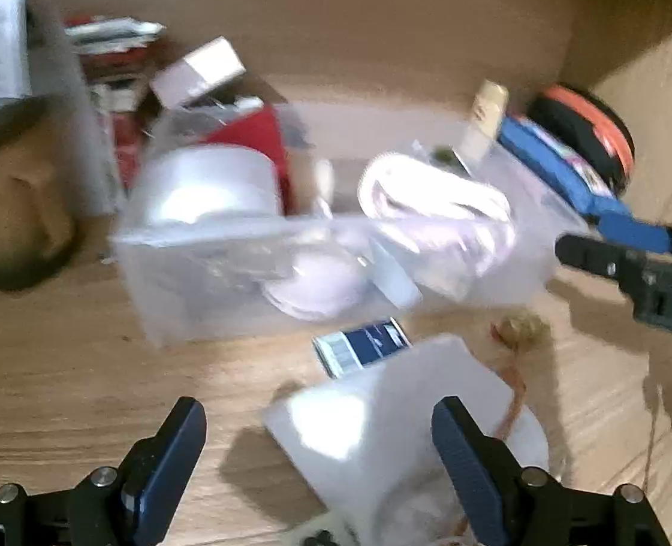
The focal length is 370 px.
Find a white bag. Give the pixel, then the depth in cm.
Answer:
[391, 429], 13.6 cm

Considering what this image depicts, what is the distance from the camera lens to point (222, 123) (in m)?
0.250

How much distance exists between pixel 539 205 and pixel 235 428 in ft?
0.776

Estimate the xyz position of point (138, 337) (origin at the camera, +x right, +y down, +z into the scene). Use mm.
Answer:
(-108, 33, 179)

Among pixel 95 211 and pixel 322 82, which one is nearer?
pixel 95 211

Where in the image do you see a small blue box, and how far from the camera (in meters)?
(361,342), 0.189 meters

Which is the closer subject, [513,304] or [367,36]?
[513,304]

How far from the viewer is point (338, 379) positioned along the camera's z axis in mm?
165

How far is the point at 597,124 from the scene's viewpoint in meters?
0.311

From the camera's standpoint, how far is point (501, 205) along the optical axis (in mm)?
239

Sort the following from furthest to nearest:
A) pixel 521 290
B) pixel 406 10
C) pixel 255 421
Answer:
pixel 406 10, pixel 521 290, pixel 255 421

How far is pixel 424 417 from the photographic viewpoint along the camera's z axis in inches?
5.45

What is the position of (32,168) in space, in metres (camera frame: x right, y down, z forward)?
(-0.159, -0.061, 0.140)

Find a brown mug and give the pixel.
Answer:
(1,207)

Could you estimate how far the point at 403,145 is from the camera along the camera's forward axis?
0.981ft

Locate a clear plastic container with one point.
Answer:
[175, 291]

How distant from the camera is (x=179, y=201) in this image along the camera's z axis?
13.2 cm

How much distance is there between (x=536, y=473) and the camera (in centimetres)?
6.6

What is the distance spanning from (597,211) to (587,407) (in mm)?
223

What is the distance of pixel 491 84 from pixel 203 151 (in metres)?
0.361

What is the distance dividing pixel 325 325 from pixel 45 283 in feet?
0.642
